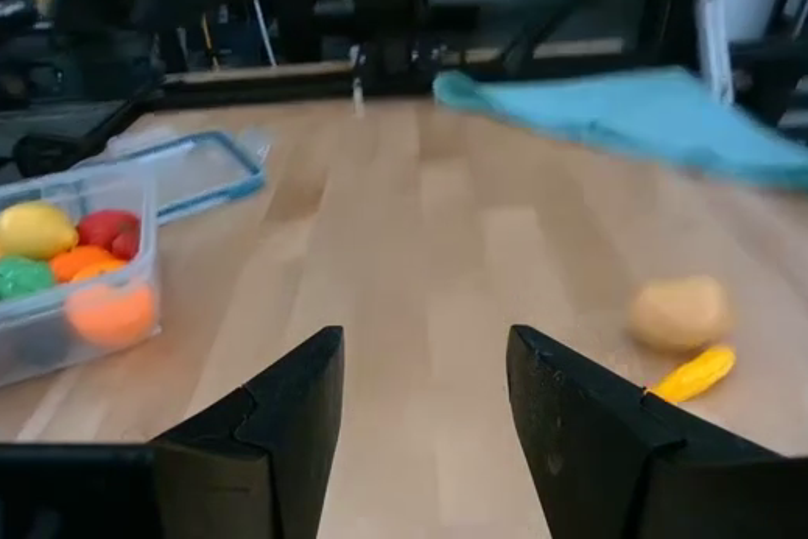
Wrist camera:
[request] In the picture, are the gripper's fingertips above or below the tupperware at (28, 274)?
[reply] below
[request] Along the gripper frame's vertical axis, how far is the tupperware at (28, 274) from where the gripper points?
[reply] down: 56 millimeters
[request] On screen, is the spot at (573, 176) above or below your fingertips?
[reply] above
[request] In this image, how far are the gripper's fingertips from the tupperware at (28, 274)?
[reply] approximately 303 millimeters
